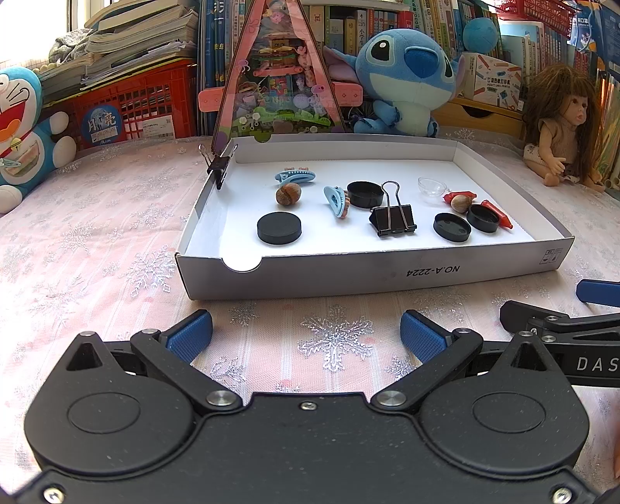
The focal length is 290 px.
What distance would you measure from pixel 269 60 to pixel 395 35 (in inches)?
6.82

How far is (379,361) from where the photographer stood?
13.7cm

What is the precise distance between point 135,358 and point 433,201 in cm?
27.6

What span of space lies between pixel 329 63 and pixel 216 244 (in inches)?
14.31

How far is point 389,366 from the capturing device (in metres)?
0.134

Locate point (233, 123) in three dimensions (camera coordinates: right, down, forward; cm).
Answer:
(-9.9, -16.0, 35.3)

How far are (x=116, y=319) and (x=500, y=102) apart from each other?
65.8 centimetres

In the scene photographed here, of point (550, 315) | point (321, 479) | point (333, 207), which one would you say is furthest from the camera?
point (333, 207)

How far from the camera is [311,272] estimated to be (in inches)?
6.07

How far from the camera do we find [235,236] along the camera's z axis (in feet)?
0.706

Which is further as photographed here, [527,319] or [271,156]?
[271,156]

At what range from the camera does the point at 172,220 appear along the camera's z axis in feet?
0.772

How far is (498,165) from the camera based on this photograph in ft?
1.246

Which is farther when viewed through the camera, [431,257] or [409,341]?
[431,257]

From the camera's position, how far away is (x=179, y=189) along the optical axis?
283 mm

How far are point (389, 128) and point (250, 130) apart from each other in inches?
7.35

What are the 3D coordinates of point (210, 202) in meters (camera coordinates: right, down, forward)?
(-0.080, -0.034, 0.226)

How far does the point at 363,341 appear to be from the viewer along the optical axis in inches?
5.76

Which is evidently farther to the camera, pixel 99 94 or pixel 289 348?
pixel 99 94

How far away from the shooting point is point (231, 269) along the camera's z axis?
5.93 inches

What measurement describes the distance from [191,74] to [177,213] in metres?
0.300

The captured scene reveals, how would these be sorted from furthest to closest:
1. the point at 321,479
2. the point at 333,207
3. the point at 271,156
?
the point at 271,156 > the point at 333,207 > the point at 321,479

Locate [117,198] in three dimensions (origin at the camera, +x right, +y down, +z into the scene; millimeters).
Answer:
(-215, -52, 273)
